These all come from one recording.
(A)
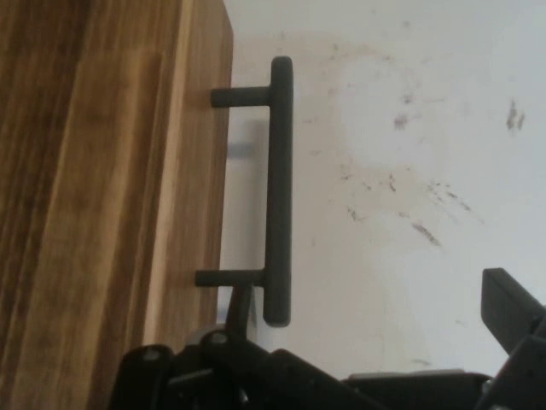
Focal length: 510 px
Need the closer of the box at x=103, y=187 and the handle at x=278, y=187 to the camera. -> box
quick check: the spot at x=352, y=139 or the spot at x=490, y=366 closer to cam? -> spot at x=490, y=366
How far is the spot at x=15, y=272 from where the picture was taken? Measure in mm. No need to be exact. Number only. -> 245
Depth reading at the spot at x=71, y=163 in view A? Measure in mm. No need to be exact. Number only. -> 262
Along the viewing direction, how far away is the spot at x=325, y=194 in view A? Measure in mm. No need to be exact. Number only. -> 385
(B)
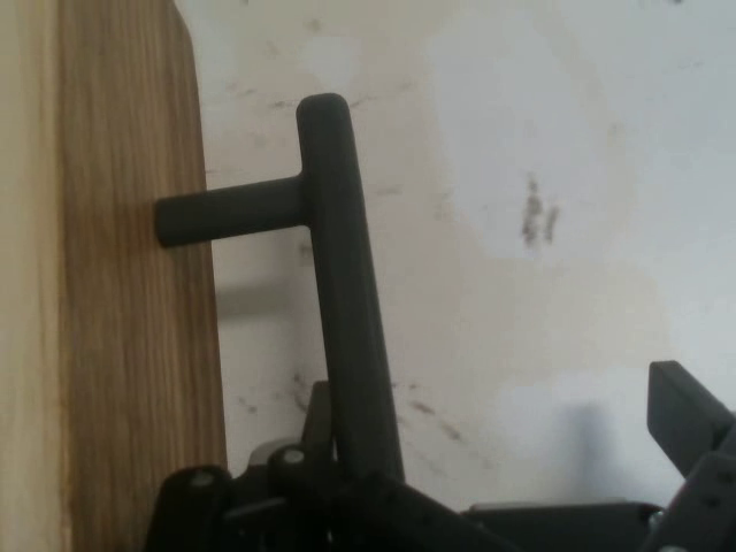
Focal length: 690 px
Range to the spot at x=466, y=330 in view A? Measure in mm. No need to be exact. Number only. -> 333
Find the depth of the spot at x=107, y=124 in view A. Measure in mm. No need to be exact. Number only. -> 267
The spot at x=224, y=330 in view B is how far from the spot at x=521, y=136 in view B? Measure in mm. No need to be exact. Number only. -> 130
